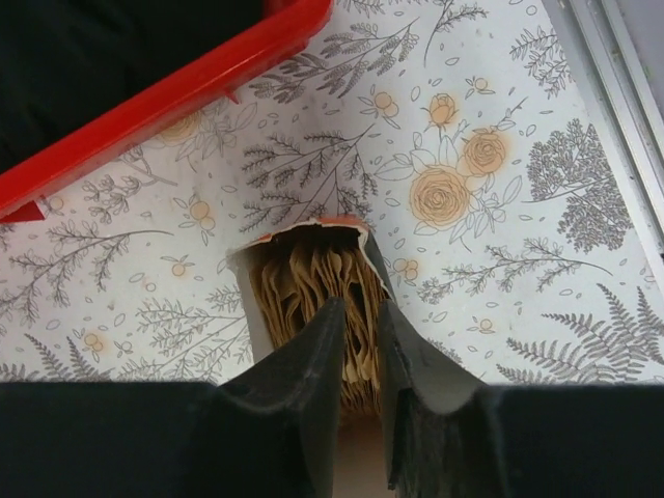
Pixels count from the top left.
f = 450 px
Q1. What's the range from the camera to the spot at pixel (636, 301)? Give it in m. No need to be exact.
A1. Approximately 0.29 m

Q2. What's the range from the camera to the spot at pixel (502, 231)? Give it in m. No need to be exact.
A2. Approximately 0.29 m

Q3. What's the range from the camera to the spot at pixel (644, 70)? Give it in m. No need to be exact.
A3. Approximately 0.32 m

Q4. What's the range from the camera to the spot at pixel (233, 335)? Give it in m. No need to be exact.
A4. Approximately 0.31 m

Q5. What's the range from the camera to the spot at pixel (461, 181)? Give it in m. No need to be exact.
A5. Approximately 0.29 m

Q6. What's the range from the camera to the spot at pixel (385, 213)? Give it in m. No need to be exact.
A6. Approximately 0.29 m

